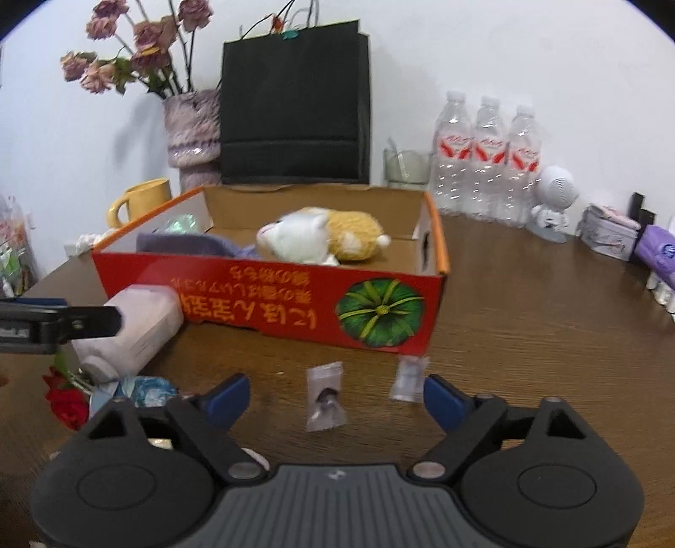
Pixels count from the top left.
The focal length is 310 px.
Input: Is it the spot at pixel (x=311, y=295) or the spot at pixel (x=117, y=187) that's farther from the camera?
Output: the spot at pixel (x=117, y=187)
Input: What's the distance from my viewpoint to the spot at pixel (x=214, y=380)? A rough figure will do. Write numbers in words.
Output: twenty-one centimetres
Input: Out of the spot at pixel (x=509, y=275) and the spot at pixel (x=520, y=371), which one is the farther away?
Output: the spot at pixel (x=509, y=275)
